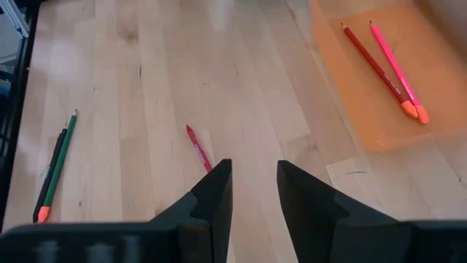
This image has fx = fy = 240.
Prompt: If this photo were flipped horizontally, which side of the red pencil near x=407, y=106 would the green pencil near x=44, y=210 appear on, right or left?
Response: right

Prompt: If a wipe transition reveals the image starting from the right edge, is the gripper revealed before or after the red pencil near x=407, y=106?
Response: after

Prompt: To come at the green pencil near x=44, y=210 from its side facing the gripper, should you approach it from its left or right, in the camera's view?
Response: right

